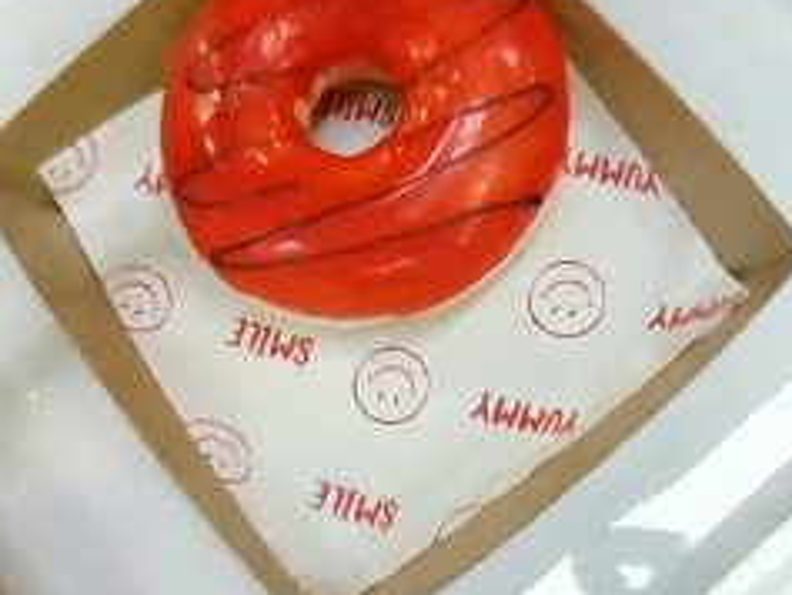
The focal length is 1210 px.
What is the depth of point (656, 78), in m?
0.250
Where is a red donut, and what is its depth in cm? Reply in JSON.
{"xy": [402, 1], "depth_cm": 25.4}
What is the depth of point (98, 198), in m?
0.289
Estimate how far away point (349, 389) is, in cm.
27.7
